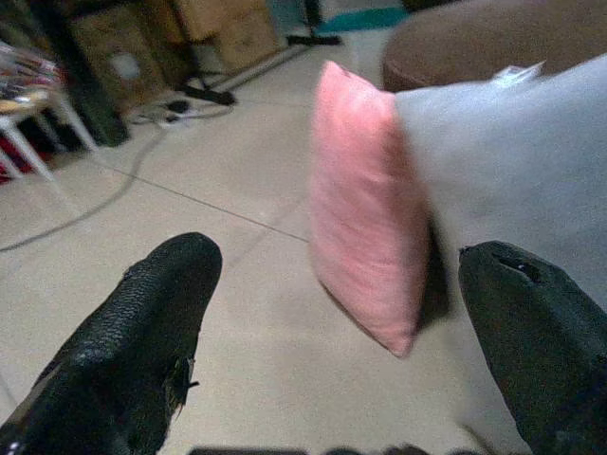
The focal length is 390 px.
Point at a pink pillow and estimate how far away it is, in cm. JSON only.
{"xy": [367, 198], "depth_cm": 46.3}
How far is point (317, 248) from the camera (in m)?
0.649
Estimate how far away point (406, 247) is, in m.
0.486
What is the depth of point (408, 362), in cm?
58.1
